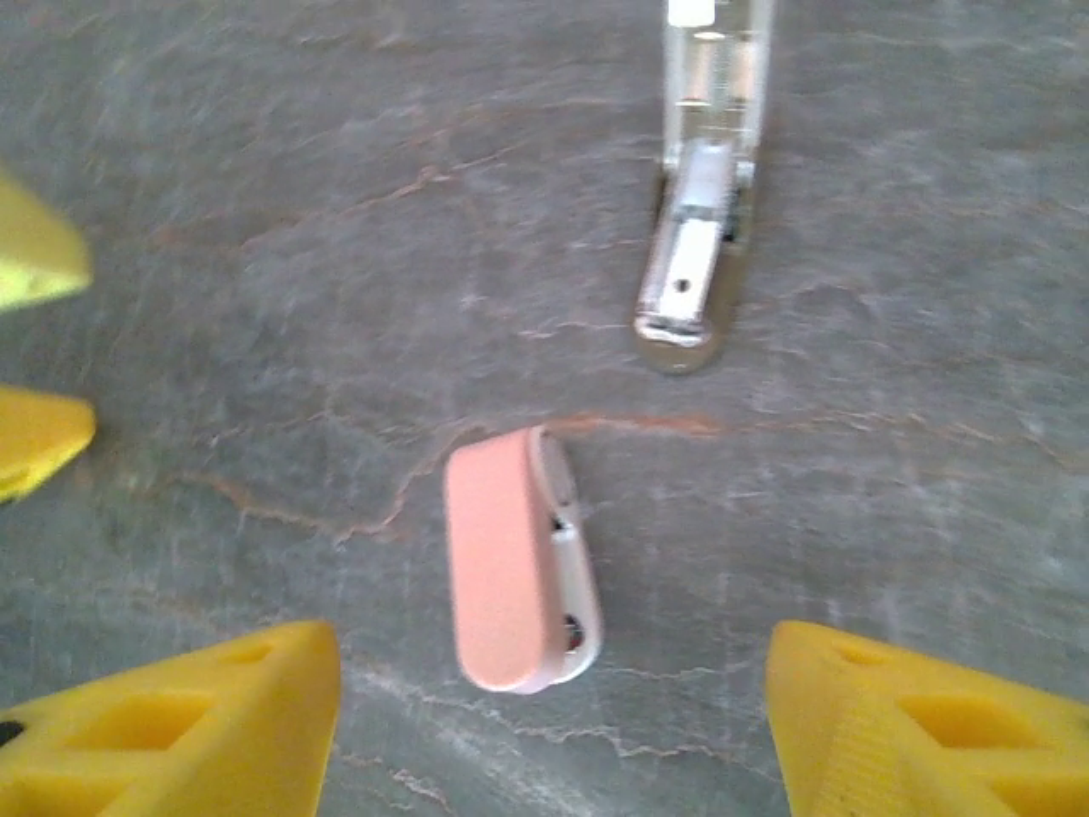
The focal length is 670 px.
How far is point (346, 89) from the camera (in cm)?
25.7
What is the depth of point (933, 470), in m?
0.162
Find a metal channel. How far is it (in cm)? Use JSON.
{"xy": [698, 274], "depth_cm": 17.6}
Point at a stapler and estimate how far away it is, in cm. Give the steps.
Position in the image: (513, 564)
Edge pixels: (490, 438), (540, 690)
Size in the image = sqrt((540 - 490)**2 + (690 - 438)**2) = 257 px
Real size ~ 6.0 cm
Depth = focal length * real size / size in the image = 670 * 6.0 / 257 = 15.6 cm
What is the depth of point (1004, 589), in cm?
15.1
